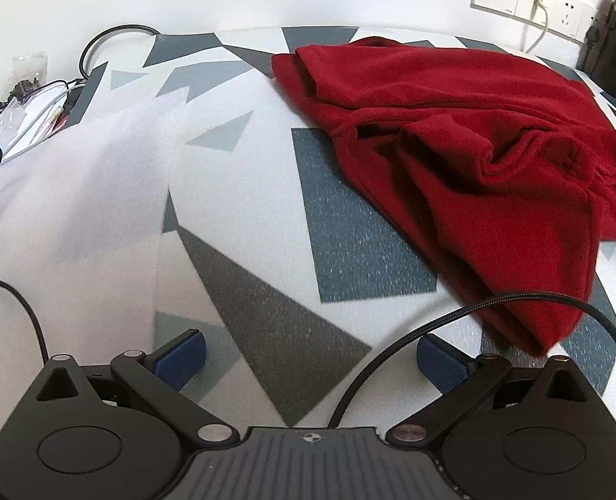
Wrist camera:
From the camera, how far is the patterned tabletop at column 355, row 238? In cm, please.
18.1
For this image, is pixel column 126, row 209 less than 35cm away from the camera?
yes
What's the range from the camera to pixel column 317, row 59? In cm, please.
23.8
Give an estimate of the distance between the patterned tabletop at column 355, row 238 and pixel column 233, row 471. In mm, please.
146
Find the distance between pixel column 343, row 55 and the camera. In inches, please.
9.7
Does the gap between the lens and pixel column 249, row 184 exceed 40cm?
no
